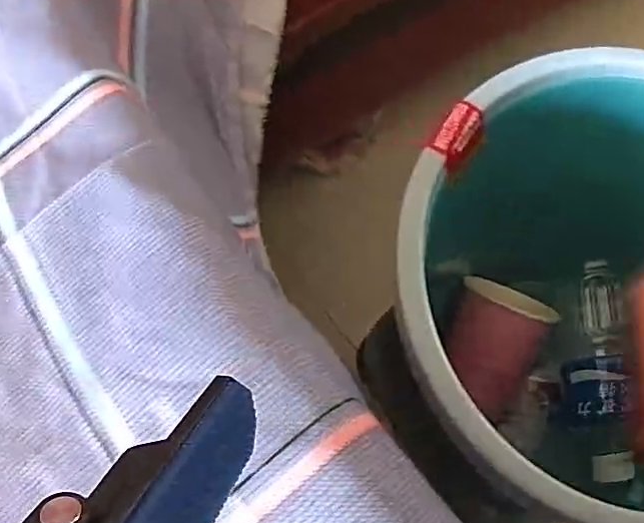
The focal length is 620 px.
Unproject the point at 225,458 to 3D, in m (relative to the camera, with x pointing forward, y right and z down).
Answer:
(0.106, -0.019, 0.035)

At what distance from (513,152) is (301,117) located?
1.009 feet

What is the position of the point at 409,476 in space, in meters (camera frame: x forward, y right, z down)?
(0.163, 0.022, 0.060)

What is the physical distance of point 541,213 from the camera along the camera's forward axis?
38.2cm

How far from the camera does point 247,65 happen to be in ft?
1.254

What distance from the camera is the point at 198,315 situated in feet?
0.580

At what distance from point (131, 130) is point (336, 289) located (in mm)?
489

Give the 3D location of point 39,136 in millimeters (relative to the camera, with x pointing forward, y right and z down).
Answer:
(211, -108, -43)

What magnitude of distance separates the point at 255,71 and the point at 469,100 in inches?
6.82

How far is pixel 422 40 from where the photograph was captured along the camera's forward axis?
1.850ft

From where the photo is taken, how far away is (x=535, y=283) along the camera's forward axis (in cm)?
46.3

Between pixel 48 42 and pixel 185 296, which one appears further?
pixel 48 42

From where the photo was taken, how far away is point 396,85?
24.46 inches

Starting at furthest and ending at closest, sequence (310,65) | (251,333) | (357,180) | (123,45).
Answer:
(357,180) → (310,65) → (123,45) → (251,333)

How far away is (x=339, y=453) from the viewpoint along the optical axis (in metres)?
0.158

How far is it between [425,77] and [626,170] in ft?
1.152

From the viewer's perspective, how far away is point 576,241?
0.412 metres

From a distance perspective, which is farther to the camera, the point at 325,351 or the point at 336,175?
the point at 336,175

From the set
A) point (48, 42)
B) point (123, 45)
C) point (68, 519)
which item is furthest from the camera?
point (123, 45)

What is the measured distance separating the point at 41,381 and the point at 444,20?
0.503 m

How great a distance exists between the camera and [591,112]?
0.940 feet

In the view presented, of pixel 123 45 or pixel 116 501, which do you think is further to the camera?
pixel 123 45

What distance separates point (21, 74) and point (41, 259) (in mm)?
86
